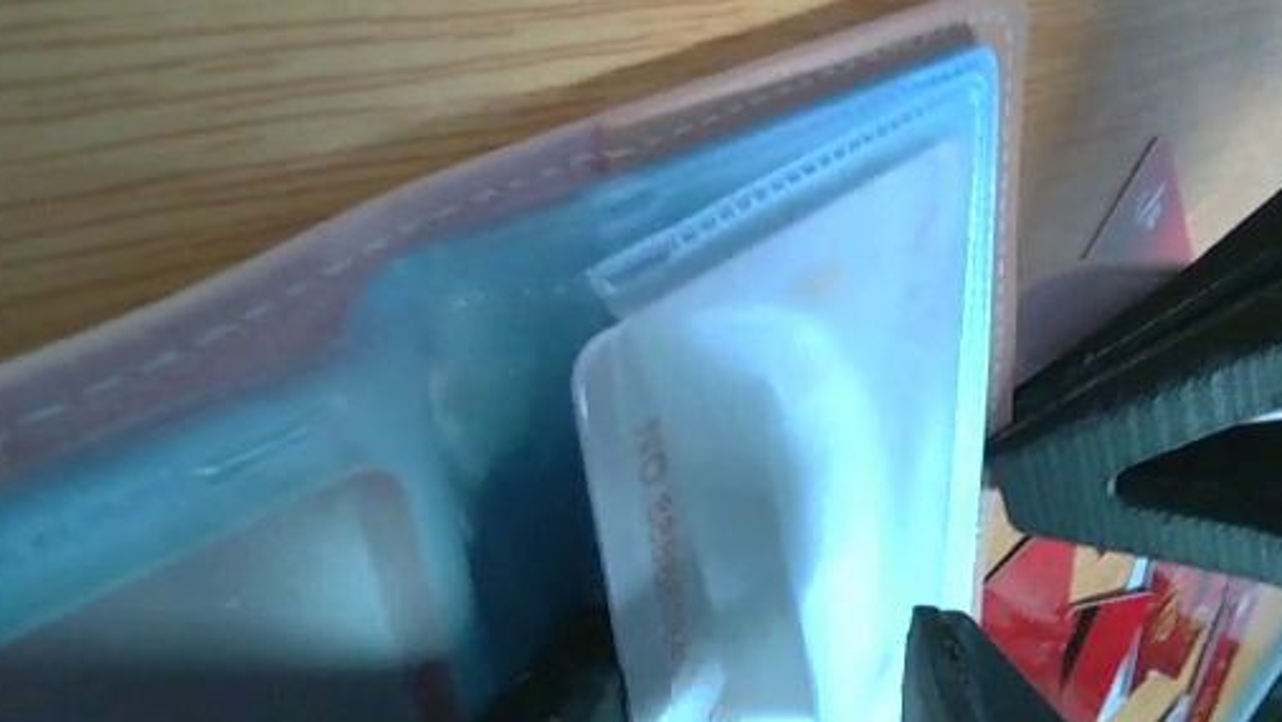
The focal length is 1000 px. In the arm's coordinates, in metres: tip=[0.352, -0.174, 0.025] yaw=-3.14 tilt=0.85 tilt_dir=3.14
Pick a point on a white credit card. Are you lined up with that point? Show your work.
White credit card: pixel (774, 472)
Spot straight below the gripper: (726, 632)
Gap right in the image ≈ 0.009 m
Gap up in the image ≈ 0.014 m
Image right, in the arm's axes = (cos(yaw), sin(yaw)) = (cos(-3.14), sin(-3.14)) = (-1.000, -0.002)
Image up, in the arm's axes = (-sin(yaw), cos(yaw)) = (0.002, -1.000)
Move = gap right × image right + gap up × image up = 0.009 × (-1.000, -0.002) + 0.014 × (0.002, -1.000) = (-0.009, -0.014) m
New position = tip + move = (0.352, -0.174) + (-0.009, -0.014) = (0.343, -0.188) m
Distance to move = √((-0.009)² + (-0.014)²) = 0.017 m
Lined up (within 0.02 m)? 0.017 < 0.02, so yes
